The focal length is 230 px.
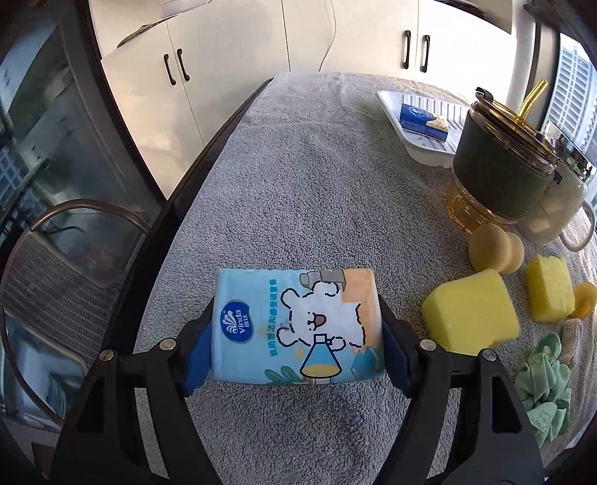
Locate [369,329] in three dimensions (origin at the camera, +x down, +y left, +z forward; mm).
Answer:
(37, -30, 87)

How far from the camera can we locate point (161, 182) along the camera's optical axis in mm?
1041

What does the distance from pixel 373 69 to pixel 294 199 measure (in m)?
0.605

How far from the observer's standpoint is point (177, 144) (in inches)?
32.84

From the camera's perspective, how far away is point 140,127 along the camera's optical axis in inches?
29.68

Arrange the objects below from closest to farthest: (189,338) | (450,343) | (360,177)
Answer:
(189,338), (450,343), (360,177)

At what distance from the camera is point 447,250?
15.8 cm

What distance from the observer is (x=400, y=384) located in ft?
0.212

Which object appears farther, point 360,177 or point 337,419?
point 360,177

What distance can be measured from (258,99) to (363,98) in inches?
7.83

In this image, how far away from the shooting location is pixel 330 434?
0.311 feet

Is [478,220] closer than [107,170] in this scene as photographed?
Yes

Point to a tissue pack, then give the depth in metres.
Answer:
[299, 325], 0.087 metres

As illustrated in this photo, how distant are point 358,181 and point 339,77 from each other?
1.333ft

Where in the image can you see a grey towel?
[317, 194]

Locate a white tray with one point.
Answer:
(421, 144)

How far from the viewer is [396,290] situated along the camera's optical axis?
0.144 metres

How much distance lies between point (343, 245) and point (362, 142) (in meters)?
0.150

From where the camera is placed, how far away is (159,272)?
0.173m

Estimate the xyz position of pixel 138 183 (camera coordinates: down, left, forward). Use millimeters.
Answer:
(-290, 817, 973)
